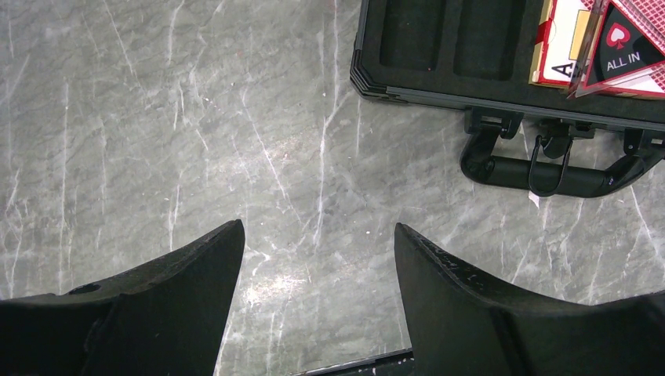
Prompt: Need depth of the case handle at pixel (548, 169) from the camera.
1) 40.5cm 2) 26.7cm
Response: 2

Prompt: Range to the surface at (63, 19)?
1) 62.8cm 2) 28.8cm 3) 42.5cm 4) 19.5cm
Response: 2

Prompt: How far apart are the surface at (448, 48) and the case handle at pixel (548, 169) in real space, point to point?
1) 12.8cm 2) 20.2cm 3) 5.1cm 4) 8.1cm
Response: 1

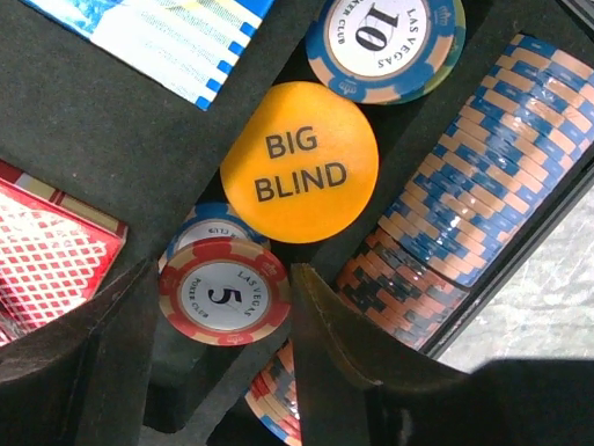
Prompt: Need depth of the surface at (118, 63) from the camera.
1) 12.3cm 2) 5.6cm 3) 3.8cm 4) 8.3cm
Response: 1

Prompt: Range to the surface at (541, 33)?
1) 14.8cm 2) 41.7cm 3) 24.8cm
Response: 1

Prompt: How far apart are the surface at (77, 297) and the surface at (541, 33) in real space, point to point?
1) 6.0cm 2) 15.2cm 3) 9.6cm
Response: 2

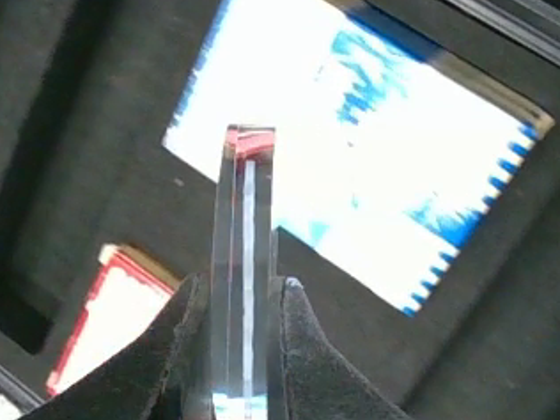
Prompt: Need depth of the blue deck at pixel (358, 155) from the camera.
1) 4.4cm 2) 2.0cm 3) 9.6cm 4) 21.1cm
Response: 4

Prompt: Range to the surface at (445, 11)?
1) 43.7cm 2) 20.7cm 3) 92.2cm
Response: 2

Prompt: How far apart are the surface at (39, 151) and the surface at (445, 11) in real space, point to point?
1) 2.0cm 2) 4.0cm 3) 15.6cm 4) 7.9cm
Response: 3

